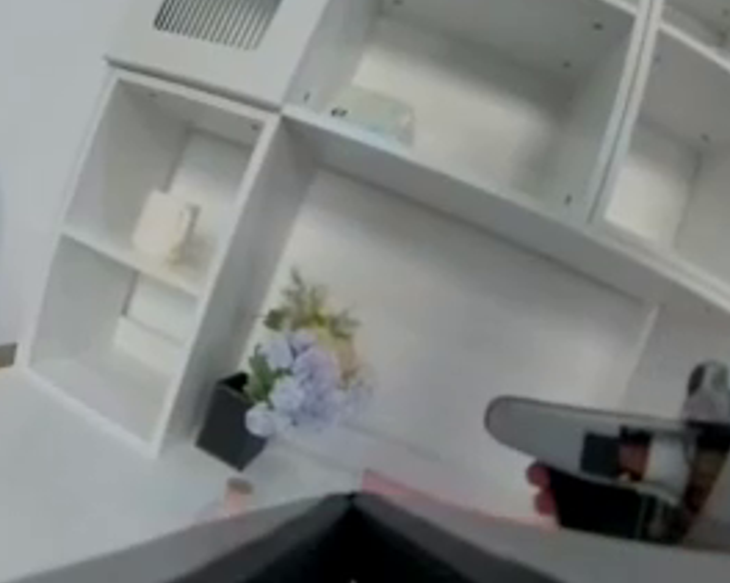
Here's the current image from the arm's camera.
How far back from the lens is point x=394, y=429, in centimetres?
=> 78.1cm
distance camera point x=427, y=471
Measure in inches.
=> 30.6in
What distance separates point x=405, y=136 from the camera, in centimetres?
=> 60.0cm
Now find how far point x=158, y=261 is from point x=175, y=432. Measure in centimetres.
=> 26.6cm
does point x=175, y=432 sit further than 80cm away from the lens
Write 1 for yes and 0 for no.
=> 0
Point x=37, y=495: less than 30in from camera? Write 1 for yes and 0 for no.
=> 1
